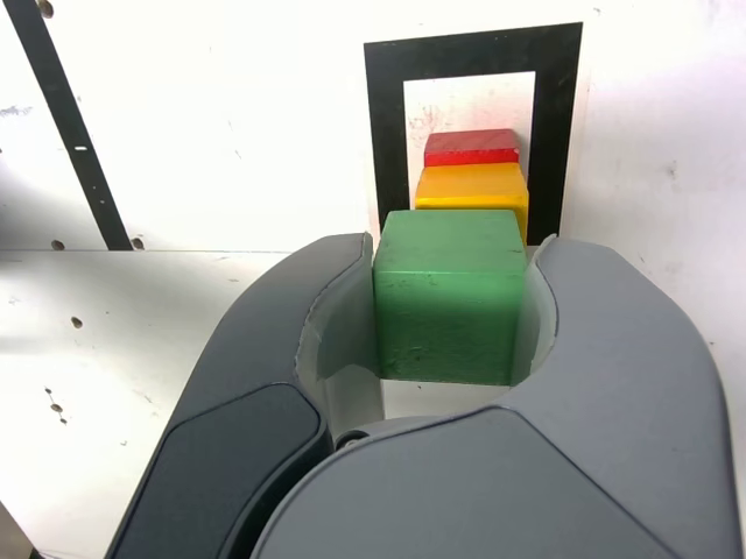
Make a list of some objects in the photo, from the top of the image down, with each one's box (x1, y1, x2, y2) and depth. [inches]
1. red block: [424, 129, 519, 168]; 7.6 in
2. yellow block: [415, 163, 528, 243]; 6.5 in

